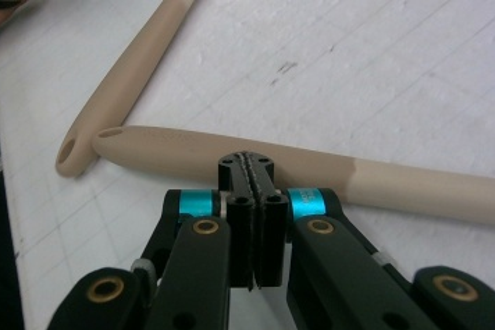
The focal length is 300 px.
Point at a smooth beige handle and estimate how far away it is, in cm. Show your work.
Location: (109, 105)
Edges: (107, 74), (138, 95)
Size in the image = √((138 − 107)² + (95 − 74)²) = 37 px
Actual size ≈ 2.0 cm
Depth = focal length × actual size / size in the image = 300 × 2.0 / 37 = 16.2 cm
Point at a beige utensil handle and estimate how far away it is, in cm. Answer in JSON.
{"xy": [181, 153], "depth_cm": 11.1}
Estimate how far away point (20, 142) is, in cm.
20.0
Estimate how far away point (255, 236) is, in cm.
7.6
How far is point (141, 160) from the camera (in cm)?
12.3
